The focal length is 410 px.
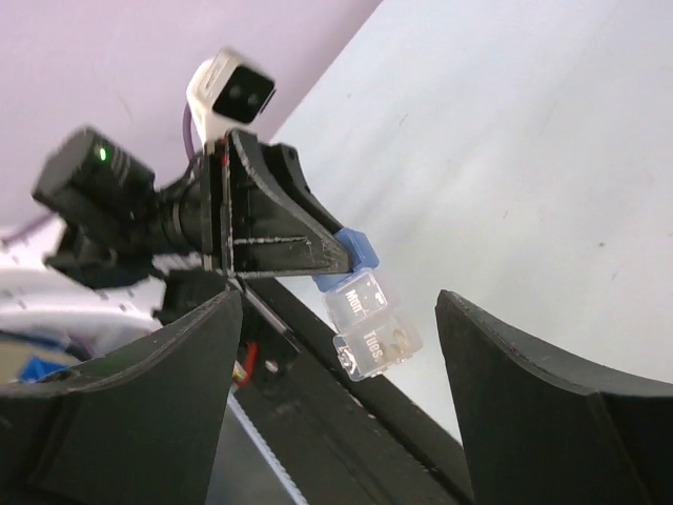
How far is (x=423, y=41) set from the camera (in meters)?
0.682

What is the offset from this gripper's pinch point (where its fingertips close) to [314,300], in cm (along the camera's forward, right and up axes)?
(41.6, -3.5, -4.5)

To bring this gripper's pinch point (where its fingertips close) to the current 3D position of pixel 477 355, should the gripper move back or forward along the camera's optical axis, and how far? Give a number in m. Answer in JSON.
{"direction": "back", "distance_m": 0.042}

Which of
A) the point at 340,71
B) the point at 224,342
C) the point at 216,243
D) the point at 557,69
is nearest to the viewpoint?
the point at 224,342

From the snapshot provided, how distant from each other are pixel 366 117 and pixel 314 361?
0.398 metres

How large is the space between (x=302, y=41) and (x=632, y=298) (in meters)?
0.698

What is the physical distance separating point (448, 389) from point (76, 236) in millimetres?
383

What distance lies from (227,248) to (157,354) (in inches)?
7.26

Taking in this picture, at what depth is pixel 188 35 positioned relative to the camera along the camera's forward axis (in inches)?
25.84

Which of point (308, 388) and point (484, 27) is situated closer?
point (308, 388)

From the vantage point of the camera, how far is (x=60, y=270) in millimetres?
352

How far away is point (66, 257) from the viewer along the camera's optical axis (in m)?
0.348

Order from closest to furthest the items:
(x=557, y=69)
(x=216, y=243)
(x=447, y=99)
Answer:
(x=216, y=243)
(x=557, y=69)
(x=447, y=99)

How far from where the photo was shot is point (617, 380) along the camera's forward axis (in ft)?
0.239

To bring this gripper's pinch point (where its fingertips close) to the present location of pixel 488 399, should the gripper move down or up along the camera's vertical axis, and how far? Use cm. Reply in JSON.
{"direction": "down", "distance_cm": 1.8}

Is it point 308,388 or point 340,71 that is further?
point 340,71

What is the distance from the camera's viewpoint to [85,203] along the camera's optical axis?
11.35 inches

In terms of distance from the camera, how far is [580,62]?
514 mm

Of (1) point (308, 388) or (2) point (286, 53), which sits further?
(2) point (286, 53)

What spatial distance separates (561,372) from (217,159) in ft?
0.831

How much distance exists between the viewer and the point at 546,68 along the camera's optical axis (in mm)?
537

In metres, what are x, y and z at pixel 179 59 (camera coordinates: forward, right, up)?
(0.664, -0.264, 0.319)

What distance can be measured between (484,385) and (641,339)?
1.155 ft

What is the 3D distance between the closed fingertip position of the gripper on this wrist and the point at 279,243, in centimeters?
12.5

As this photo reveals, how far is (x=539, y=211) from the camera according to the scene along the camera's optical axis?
1.511ft

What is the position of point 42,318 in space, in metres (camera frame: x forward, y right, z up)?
(0.450, -0.331, -0.070)

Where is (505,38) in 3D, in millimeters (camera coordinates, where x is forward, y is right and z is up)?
(595, 240, 317)
